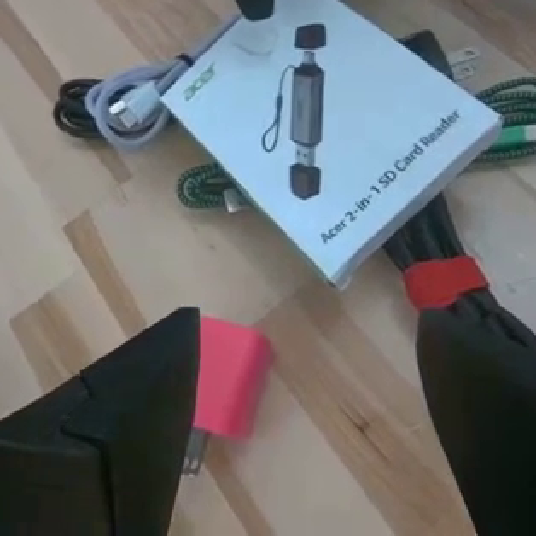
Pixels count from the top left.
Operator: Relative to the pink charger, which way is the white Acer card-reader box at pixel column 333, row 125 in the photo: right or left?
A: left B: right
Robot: B: right
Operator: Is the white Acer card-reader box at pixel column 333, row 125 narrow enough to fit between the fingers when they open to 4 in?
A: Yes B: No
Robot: A: Yes
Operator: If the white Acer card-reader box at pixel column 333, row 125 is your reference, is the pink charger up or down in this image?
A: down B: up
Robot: A: down
